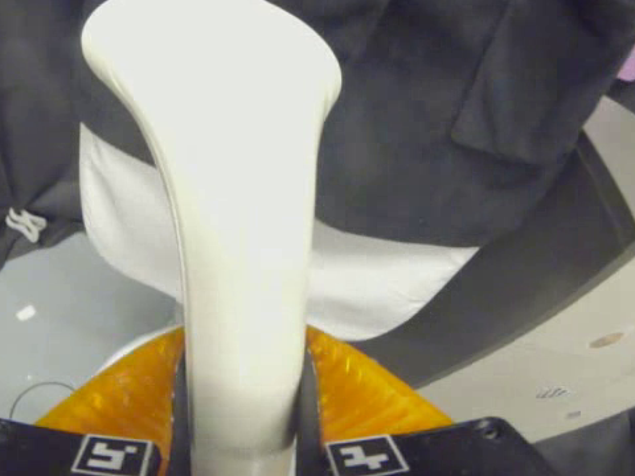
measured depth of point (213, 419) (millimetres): 111
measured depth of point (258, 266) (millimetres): 117
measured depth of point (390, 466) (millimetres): 74
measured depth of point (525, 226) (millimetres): 322
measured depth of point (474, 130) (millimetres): 255
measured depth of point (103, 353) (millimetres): 1060
